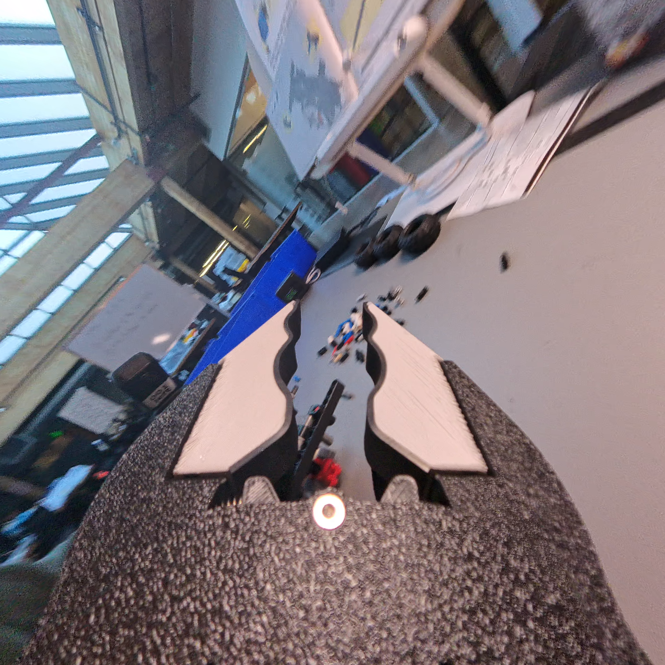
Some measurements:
Operator: please estimate depth for the spot at x=646, y=75
Measure in feet.
Robot: 0.7 feet
Operator: How far does the camera sit from the spot at x=93, y=80 (feet)?
Robot: 12.1 feet
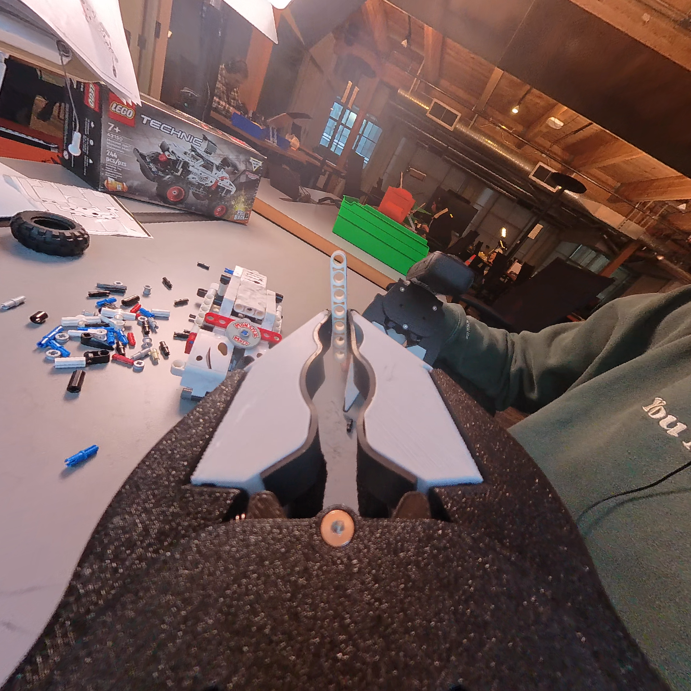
Operator: please estimate depth for the spot at x=578, y=8
Measure in feet.
Robot: 8.7 feet
Operator: How far does the camera sit from the spot at x=687, y=266 (feet)?
Robot: 15.7 feet
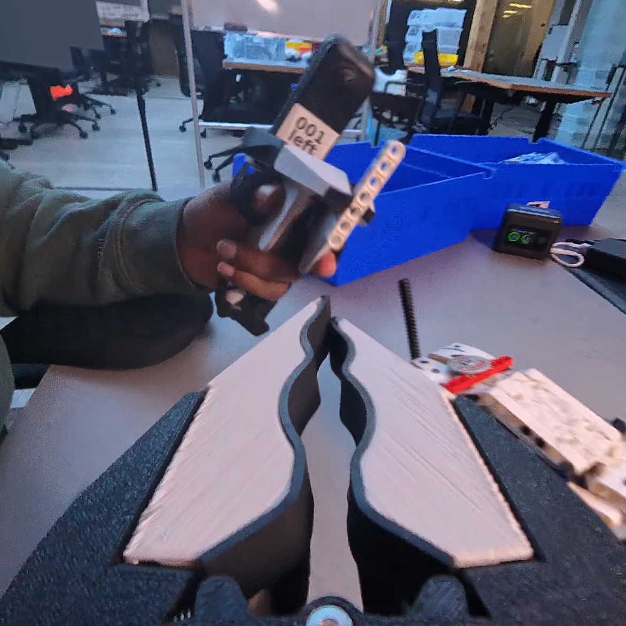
Operator: please estimate depth for the spot at x=276, y=340
Measure in feet.
Robot: 0.4 feet
Operator: How far does the camera sit from the spot at x=323, y=273 (feet)?
Robot: 0.9 feet
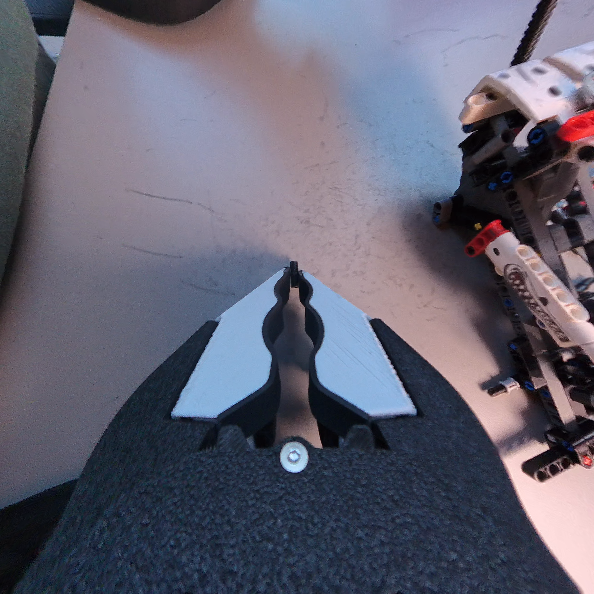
Operator: please estimate depth for the spot at x=169, y=185
Measure in feet.
Robot: 0.5 feet
Operator: How far does the camera sit from the spot at x=126, y=165 (feet)?
Robot: 0.5 feet
